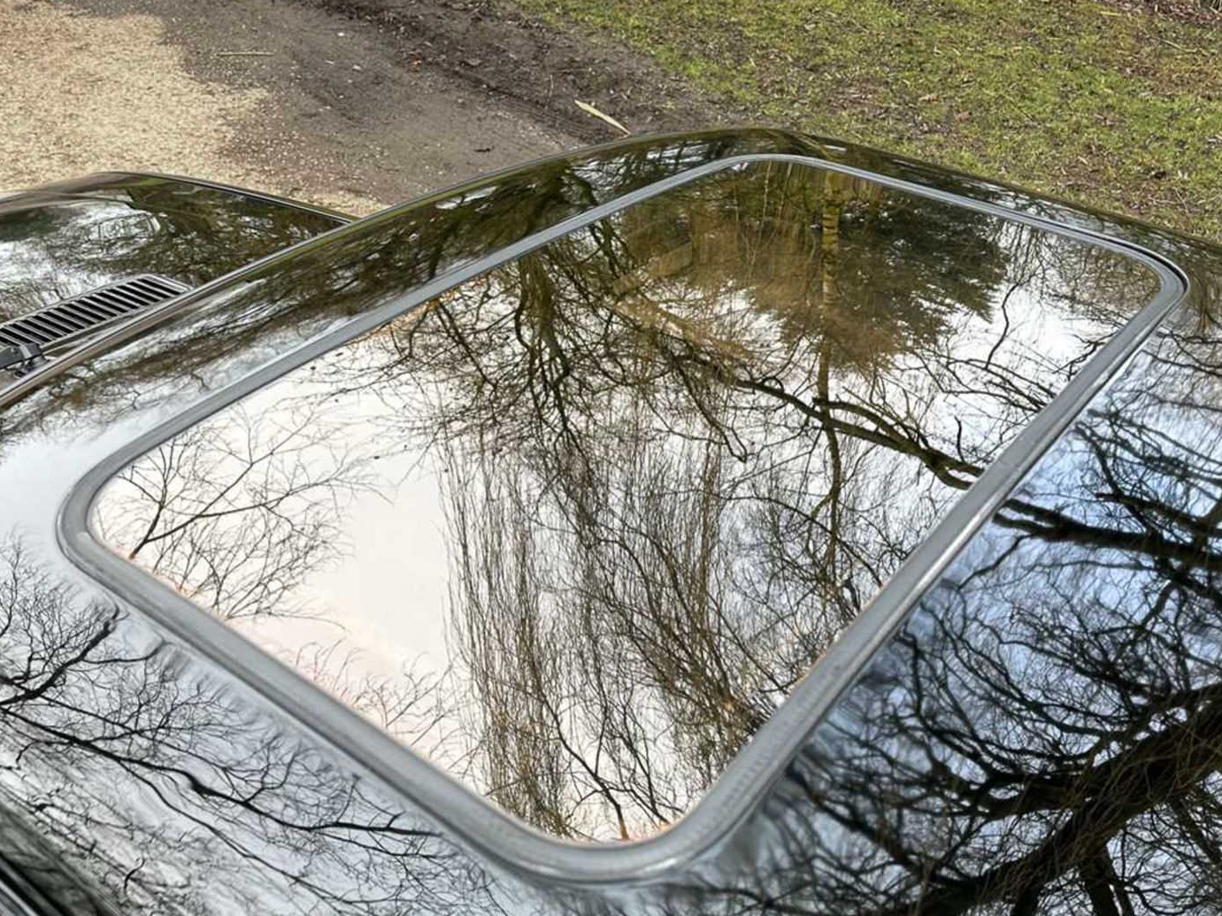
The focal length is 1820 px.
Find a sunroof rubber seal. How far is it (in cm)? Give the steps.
Position in the image: (770, 739)
Endpoints: (226, 671), (1186, 288)
Size in the image = √((1186 − 226)² + (671 − 288)²) = 1034 px
Actual size ≈ 76.5 cm
Depth = focal length × actual size ÷ size in the image = 1820 × 76.5 ÷ 1034 = 134.7 cm
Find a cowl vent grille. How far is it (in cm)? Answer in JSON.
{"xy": [87, 311], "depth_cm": 229.7}
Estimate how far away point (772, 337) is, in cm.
168.5
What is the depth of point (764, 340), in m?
1.680
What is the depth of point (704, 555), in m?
1.455
